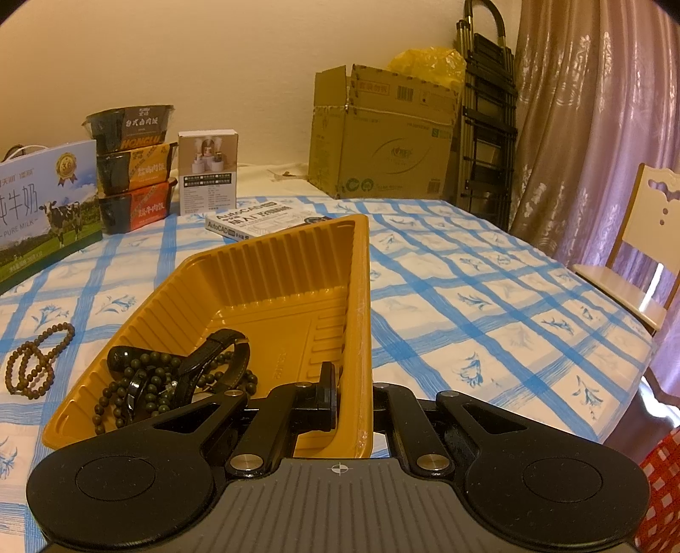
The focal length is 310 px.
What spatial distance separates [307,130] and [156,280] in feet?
3.506

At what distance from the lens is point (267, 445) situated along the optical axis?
2.40 inches

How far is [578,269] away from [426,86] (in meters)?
0.792

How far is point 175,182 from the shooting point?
2.003ft

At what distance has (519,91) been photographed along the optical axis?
4.464 ft

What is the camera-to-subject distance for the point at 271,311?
320mm

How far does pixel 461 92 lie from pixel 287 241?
1.254 metres

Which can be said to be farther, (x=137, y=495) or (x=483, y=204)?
(x=483, y=204)

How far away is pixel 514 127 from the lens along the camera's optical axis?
144.1 centimetres

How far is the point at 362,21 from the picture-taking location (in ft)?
3.352

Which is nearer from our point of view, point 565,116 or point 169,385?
point 169,385

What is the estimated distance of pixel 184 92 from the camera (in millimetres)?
925

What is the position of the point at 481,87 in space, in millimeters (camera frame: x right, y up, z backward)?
(739, 1080, -1283)

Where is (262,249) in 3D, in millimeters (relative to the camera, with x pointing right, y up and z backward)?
(-81, 47, -323)

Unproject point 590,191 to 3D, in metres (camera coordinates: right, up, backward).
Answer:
(1.190, 0.486, -1.098)

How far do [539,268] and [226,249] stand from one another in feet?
2.118

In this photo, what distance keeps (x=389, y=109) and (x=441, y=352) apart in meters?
0.746

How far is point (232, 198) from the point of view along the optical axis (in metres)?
0.671

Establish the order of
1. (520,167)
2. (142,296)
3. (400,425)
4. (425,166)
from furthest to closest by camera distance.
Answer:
(520,167) > (425,166) > (142,296) > (400,425)

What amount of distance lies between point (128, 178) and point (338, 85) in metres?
0.613

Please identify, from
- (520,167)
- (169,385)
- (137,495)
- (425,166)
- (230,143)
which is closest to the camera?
(137,495)

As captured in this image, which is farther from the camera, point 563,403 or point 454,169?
point 454,169

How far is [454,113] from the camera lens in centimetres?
86.8
